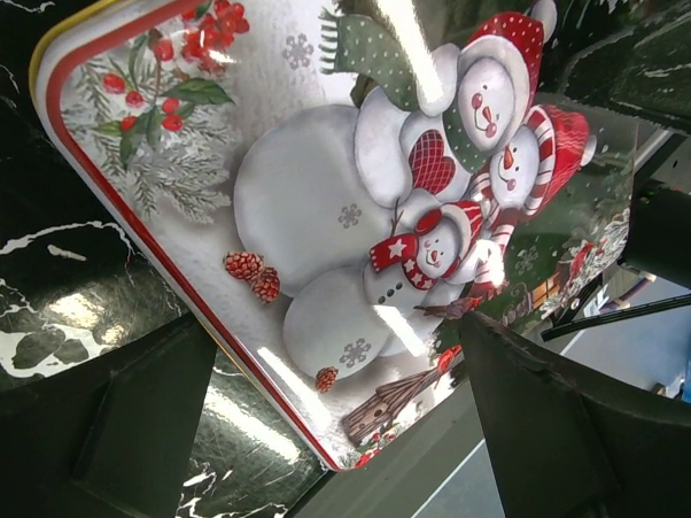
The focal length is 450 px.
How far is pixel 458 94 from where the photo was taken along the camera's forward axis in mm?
118

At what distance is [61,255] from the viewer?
0.143 metres

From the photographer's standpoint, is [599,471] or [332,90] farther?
[332,90]

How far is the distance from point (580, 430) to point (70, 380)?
0.092m

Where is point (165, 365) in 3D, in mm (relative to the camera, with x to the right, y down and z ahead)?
(-42, 25, 105)

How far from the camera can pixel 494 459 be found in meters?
0.118

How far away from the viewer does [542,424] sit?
90mm

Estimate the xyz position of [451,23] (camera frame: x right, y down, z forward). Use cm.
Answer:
(2.6, -5.7, 10.8)

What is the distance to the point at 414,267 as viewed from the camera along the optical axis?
0.137 m

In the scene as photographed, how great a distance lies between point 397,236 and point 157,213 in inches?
2.54

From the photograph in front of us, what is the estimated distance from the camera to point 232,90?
9.3cm

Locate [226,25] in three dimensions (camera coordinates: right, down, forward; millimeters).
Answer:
(-23, -46, 87)

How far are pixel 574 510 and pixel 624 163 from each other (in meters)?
0.141

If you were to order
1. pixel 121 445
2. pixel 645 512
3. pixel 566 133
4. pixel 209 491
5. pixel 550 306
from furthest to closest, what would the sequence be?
pixel 209 491 > pixel 550 306 > pixel 566 133 > pixel 121 445 > pixel 645 512

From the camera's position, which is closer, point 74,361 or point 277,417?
point 74,361

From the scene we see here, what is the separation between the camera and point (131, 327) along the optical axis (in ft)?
0.543

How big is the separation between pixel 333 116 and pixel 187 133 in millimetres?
33

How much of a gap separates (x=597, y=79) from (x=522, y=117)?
21 mm

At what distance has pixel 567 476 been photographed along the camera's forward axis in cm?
8.0

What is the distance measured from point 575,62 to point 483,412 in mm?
99

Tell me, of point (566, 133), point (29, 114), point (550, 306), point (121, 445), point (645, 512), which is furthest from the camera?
point (550, 306)

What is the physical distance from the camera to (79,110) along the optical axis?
8.2 centimetres

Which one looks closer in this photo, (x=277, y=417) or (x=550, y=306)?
(x=550, y=306)
